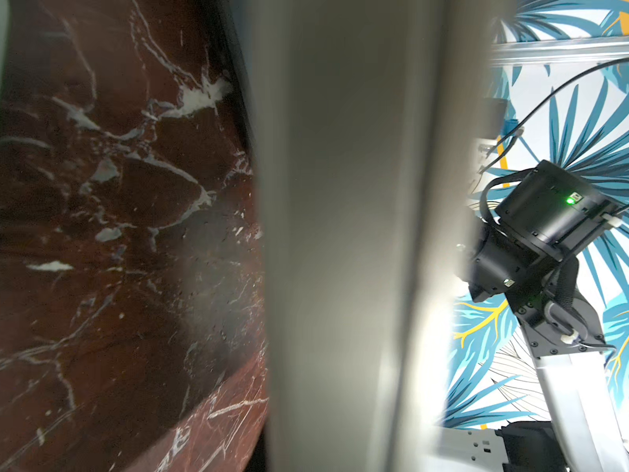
Which is nearer to the camera, would you say: pixel (552, 29) or pixel (98, 402)?
Pixel (98, 402).
distance pixel (604, 137) and pixel (552, 29)
Use centimetres.
25.1 cm.
camera to pixel (18, 159) distance pls
Use centimetres.
10.8 cm.
Which is the far one, pixel (604, 137) or pixel (586, 196)?
Pixel (604, 137).
Need depth of pixel (143, 417) from the camera. Use centimetres.
18.4 cm.
What is the Euclidean distance between pixel (98, 402) and pixel (143, 417), in centimetres?
4.2 cm.
Depth to pixel (80, 194), please. Use centimetres.
13.0 cm.
